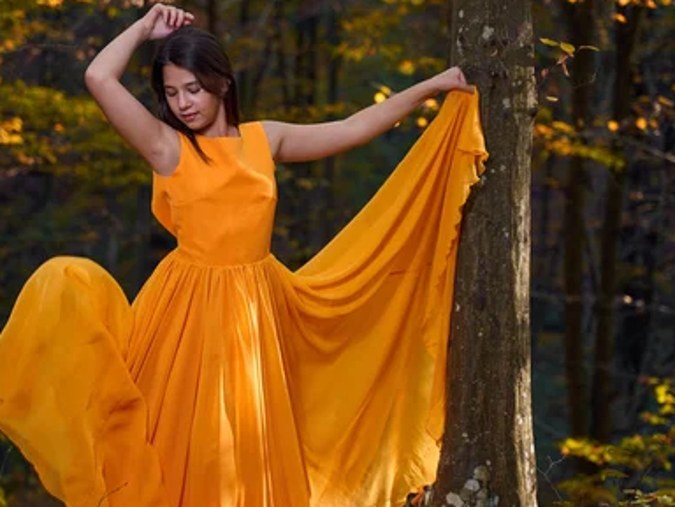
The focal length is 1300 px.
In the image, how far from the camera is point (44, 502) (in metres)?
16.3

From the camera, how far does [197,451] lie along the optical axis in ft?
16.1

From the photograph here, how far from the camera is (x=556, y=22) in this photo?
1538 cm

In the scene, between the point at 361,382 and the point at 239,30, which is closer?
the point at 361,382

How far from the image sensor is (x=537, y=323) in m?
18.8

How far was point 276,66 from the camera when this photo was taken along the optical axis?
20.2 metres

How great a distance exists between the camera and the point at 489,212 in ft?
17.2

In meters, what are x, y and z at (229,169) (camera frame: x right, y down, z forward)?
(-0.42, -0.32, 5.04)

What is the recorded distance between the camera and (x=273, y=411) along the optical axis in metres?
5.14

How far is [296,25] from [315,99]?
3.91ft

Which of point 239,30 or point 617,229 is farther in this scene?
point 239,30

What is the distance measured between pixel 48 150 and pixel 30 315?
8.08m

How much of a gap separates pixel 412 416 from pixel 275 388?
66 centimetres

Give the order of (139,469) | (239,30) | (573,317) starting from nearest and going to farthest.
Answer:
1. (139,469)
2. (573,317)
3. (239,30)

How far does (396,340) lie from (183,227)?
3.44ft

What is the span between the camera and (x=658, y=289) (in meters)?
16.3

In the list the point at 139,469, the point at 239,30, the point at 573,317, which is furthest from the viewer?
the point at 239,30

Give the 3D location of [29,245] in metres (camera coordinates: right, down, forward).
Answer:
(-4.32, -0.11, 18.11)

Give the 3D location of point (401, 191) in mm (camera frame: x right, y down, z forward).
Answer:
(266, -259, 5410)

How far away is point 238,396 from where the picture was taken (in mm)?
4988

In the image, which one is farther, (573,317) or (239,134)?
(573,317)

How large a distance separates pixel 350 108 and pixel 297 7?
2262 millimetres

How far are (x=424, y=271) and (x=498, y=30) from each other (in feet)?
3.39
